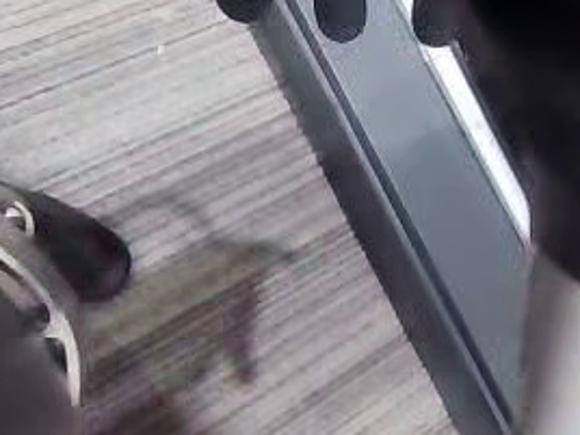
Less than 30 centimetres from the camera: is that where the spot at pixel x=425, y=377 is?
nope

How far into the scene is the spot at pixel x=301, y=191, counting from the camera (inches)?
23.7 inches

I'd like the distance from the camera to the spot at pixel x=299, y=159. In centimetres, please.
60.4 centimetres

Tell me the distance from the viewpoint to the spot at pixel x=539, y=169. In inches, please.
3.0 inches

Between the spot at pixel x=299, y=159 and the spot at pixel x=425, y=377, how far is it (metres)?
0.233 metres

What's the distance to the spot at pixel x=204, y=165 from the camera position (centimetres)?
59.2 centimetres

